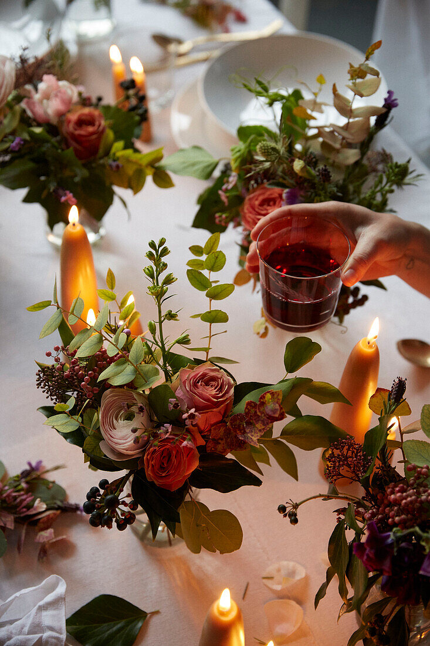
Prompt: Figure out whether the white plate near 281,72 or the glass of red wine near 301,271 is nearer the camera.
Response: The glass of red wine

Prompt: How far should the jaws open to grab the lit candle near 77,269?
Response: Roughly 3.4 cm

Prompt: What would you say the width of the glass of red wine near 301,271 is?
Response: Roughly 7.5 cm

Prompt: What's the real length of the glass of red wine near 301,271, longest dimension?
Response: Roughly 10.9 cm

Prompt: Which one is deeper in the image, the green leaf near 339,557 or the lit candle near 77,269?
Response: The lit candle

